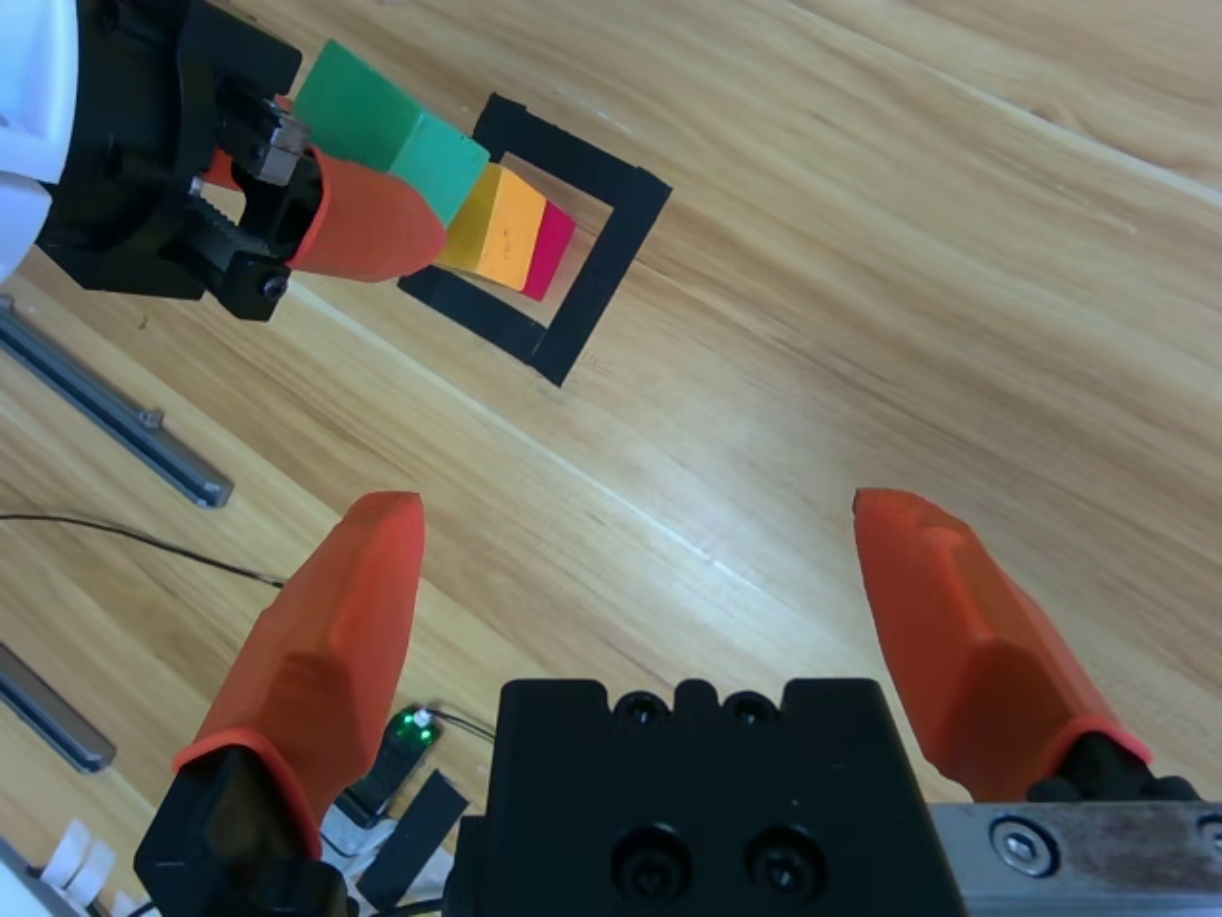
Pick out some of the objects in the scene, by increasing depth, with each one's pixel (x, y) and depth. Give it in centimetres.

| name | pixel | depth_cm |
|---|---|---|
| grey metal bar | [1074, 858] | 7.2 |
| yellow block | [493, 235] | 27.3 |
| red block | [556, 232] | 32.4 |
| black square tape frame | [636, 197] | 33.5 |
| black electronic device | [413, 730] | 37.2 |
| grey metal bar | [142, 432] | 40.9 |
| grey metal bar | [21, 688] | 45.2 |

